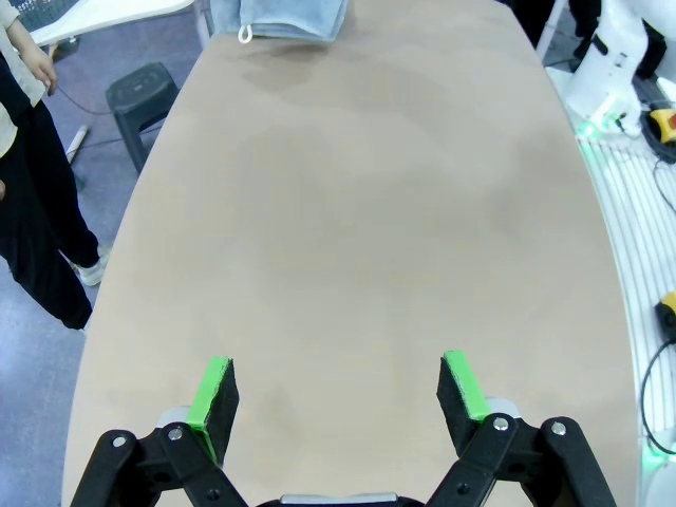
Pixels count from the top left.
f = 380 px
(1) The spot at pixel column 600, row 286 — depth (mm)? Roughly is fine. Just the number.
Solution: 368
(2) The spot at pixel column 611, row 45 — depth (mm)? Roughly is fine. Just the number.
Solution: 522
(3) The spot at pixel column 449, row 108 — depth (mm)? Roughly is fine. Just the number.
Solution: 488
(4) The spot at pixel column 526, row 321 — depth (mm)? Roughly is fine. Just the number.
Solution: 352
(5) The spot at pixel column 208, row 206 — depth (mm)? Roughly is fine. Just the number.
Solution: 414
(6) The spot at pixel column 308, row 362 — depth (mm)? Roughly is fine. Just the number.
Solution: 337
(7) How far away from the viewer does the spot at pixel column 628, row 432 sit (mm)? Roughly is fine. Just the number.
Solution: 291
